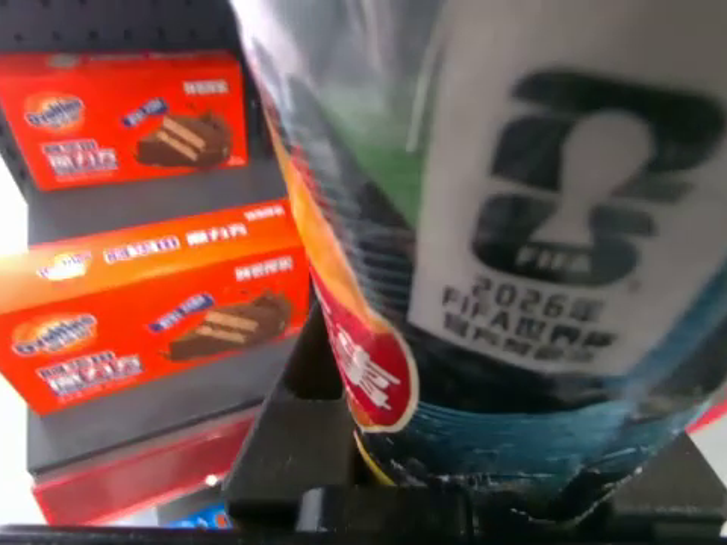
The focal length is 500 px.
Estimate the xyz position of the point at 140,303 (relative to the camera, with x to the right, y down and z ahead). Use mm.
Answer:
(-124, 17, 290)

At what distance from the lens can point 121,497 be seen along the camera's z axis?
321 mm

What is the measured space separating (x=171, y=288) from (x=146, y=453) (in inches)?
4.35

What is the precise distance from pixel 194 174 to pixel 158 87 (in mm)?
82

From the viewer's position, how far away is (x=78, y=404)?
0.327 metres

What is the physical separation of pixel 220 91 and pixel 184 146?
57 mm

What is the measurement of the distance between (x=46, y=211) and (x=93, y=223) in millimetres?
39

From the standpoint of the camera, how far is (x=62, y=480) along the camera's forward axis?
306mm

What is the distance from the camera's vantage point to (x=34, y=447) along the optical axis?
1.027ft

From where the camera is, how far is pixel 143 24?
0.398 metres

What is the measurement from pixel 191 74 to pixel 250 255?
20.3 centimetres

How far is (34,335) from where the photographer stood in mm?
276

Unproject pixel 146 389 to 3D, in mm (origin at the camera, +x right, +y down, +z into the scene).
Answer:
(-141, 77, 339)

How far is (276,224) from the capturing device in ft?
1.043

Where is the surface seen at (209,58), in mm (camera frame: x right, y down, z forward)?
(-125, -177, 426)

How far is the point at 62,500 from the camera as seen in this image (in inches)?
12.07

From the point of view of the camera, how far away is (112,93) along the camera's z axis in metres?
0.403
